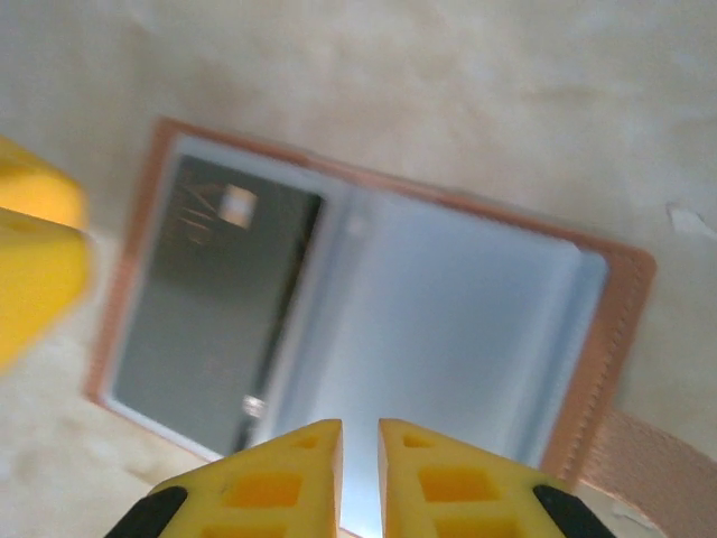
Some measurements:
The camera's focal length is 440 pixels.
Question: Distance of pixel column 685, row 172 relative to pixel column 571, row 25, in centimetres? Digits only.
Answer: 5.0

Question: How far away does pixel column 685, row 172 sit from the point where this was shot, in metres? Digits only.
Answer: 0.112

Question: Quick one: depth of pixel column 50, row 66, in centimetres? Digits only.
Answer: 17.3

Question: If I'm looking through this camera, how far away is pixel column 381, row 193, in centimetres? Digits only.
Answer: 12.6

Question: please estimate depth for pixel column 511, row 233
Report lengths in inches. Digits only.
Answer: 4.5

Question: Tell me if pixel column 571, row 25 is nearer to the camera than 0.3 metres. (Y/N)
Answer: Y.

